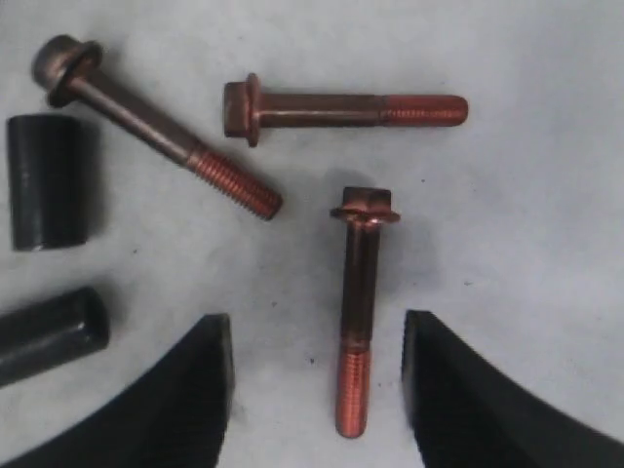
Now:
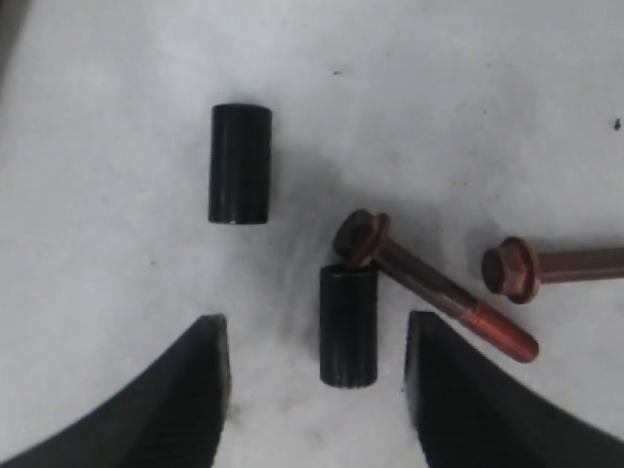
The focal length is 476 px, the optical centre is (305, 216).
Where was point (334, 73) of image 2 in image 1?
out of view
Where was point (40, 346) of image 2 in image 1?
out of view
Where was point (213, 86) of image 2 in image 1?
out of view
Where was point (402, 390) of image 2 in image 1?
[131, 254]
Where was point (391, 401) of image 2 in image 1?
[118, 266]
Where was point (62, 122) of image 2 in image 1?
out of view
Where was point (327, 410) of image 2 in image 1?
[39, 276]
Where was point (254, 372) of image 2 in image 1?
out of view
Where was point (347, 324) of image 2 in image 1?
[31, 156]
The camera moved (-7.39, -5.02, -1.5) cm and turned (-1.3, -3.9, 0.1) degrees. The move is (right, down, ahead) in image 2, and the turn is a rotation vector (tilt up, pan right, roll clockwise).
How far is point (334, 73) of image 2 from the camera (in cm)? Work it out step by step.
Same point in image 1: out of view, so can't triangulate
Estimated depth ≈ 15.3 cm
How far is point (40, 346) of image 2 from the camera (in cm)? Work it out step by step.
Same point in image 1: out of view, so can't triangulate
Estimated depth ≈ 15.0 cm
